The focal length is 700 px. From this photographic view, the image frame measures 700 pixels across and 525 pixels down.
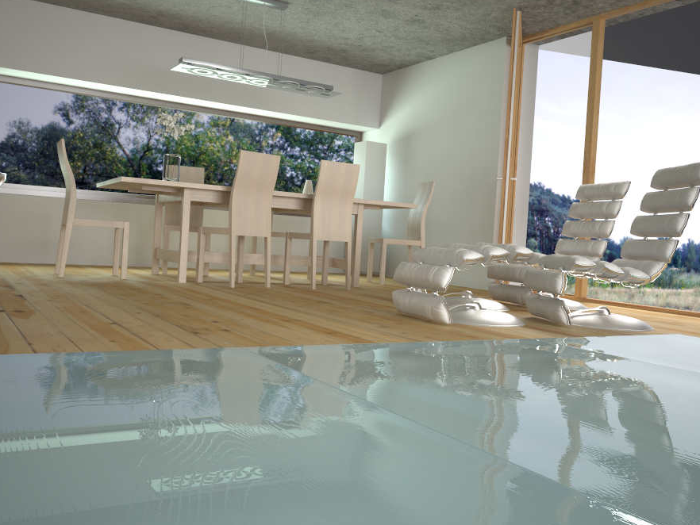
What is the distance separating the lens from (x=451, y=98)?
7392mm

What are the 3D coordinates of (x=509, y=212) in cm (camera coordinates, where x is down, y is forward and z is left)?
(-48, 672, -154)

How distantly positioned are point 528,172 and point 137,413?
596 cm

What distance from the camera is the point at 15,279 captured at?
15.8ft

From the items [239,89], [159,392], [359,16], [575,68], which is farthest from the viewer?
[575,68]

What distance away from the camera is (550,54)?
20.8 m

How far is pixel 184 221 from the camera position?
211 inches

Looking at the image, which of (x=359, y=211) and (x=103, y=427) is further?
(x=359, y=211)

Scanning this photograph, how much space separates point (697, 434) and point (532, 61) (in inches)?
230

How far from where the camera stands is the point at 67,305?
3482 mm

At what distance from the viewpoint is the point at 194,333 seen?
9.18 ft

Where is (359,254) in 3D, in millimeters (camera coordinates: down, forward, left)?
(-65, 6069, -80)

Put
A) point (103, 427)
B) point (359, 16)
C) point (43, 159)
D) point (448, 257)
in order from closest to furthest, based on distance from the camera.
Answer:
point (103, 427) → point (448, 257) → point (359, 16) → point (43, 159)

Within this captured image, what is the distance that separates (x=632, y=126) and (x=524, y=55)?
1.64m

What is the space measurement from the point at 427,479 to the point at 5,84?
7.00 metres

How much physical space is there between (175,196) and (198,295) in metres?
1.46

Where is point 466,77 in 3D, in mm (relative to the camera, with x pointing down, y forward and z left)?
(-1909, 7190, -1198)

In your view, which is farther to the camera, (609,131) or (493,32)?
(493,32)

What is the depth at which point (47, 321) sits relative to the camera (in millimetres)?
2894

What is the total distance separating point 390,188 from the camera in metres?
8.34

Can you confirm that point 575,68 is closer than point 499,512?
No

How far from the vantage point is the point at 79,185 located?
7.31m

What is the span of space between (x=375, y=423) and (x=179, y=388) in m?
0.55
